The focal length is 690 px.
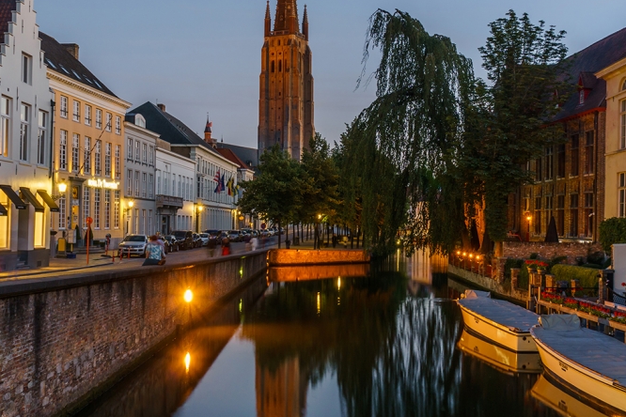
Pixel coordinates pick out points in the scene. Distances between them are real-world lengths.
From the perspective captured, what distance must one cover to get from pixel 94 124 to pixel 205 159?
3138cm

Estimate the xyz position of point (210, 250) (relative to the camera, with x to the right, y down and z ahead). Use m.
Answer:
(-6.38, 2.61, 43.00)

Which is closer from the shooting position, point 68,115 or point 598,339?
point 598,339

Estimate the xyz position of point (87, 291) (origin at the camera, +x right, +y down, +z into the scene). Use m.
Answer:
(-4.57, 1.70, 14.16)

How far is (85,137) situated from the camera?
42.6 m

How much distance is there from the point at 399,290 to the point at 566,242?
10219 millimetres

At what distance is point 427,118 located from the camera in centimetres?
2902

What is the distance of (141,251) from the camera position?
3676 centimetres

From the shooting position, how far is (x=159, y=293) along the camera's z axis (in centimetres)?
2029

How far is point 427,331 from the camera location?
2523 cm

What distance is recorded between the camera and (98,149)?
44.3m

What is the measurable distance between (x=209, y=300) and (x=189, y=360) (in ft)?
26.9

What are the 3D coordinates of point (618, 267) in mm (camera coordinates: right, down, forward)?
(9616, 1852, 21133)

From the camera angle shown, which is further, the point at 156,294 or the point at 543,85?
the point at 543,85

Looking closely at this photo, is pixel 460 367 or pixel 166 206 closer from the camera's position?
pixel 460 367

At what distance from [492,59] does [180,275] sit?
18278mm

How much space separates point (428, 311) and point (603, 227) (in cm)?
825

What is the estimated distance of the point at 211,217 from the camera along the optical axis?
79.5 meters

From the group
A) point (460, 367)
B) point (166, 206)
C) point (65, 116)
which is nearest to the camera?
point (460, 367)

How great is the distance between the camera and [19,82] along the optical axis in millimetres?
27683

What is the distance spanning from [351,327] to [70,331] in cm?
1410

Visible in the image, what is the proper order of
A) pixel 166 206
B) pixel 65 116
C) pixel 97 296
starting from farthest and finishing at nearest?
pixel 166 206
pixel 65 116
pixel 97 296

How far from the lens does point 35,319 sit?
38.0 feet
